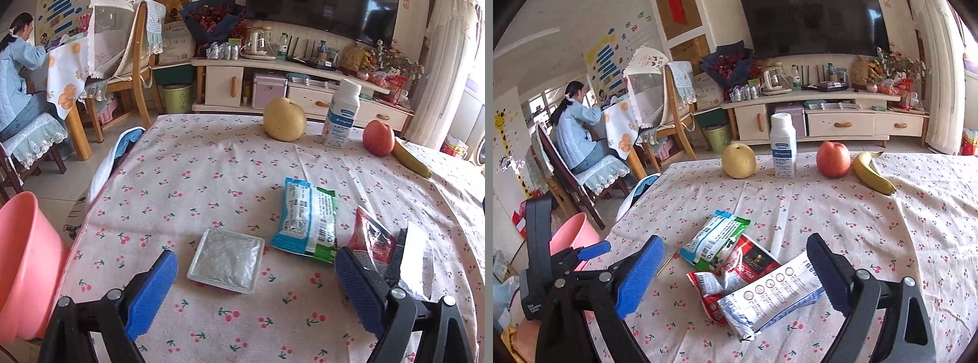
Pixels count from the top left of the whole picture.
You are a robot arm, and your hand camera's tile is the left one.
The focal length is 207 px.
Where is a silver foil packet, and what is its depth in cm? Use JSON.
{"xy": [227, 264], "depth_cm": 18.6}
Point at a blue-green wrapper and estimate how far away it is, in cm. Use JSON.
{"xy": [308, 222], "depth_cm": 21.1}
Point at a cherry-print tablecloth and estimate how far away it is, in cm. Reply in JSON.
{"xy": [225, 176], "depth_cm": 28.8}
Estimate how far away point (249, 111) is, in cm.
136.3
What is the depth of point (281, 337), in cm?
14.5
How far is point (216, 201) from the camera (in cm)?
25.3
